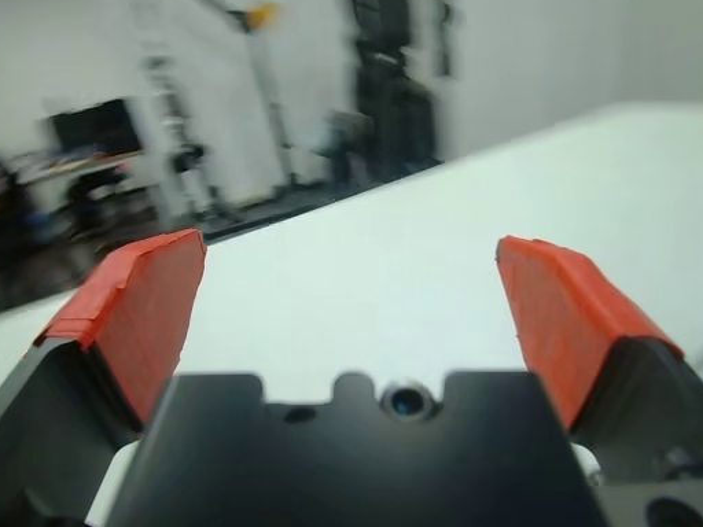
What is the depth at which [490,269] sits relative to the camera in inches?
16.14

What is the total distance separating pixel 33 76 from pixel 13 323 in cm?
344.7

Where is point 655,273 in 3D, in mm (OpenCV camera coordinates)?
(258, 9, 347)

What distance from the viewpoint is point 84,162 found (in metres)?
2.685

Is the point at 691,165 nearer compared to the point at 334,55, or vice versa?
the point at 691,165

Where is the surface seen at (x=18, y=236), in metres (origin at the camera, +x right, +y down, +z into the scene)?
(-1.635, -0.131, 2.025)

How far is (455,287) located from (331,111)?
290.5 cm

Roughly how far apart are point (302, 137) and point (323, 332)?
9.552ft

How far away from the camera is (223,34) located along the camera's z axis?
9.031ft

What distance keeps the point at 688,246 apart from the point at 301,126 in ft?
9.596

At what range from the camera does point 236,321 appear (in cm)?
40.9

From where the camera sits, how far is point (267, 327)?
38.6cm

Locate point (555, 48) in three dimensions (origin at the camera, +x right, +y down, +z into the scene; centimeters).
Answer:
(108.2, -113.9, 223.3)

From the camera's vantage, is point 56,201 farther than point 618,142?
Yes

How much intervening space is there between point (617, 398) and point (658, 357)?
0.013 meters

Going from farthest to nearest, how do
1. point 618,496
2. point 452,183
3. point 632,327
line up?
1. point 452,183
2. point 632,327
3. point 618,496

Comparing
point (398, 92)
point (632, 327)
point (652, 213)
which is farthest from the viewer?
point (398, 92)

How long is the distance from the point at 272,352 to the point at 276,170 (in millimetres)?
2893

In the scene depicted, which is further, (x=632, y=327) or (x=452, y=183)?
(x=452, y=183)

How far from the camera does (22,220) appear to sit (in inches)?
80.58

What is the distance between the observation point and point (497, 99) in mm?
2283

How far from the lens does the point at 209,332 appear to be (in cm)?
40.2

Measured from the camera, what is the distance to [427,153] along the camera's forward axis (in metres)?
2.036
